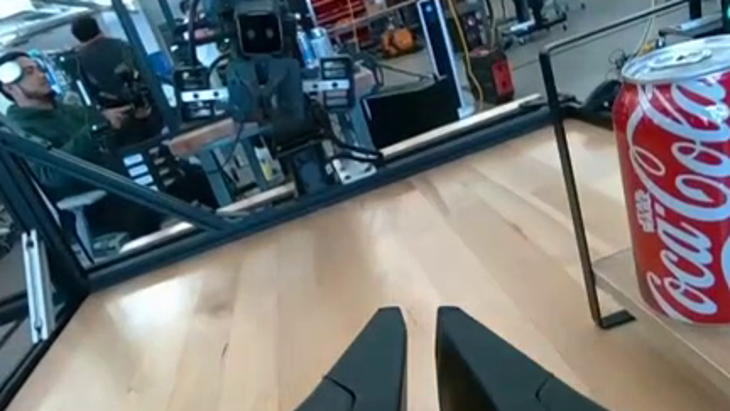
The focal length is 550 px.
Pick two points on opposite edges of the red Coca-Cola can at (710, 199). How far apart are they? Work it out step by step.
Physical span ~ 12.8 cm
Endpoints: (694, 40), (723, 323)
Apparent span = sqrt((723 - 694)**2 + (323 - 40)**2) = 284 px
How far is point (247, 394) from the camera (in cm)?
40.9
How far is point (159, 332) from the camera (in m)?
0.563
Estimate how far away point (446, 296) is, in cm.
44.2
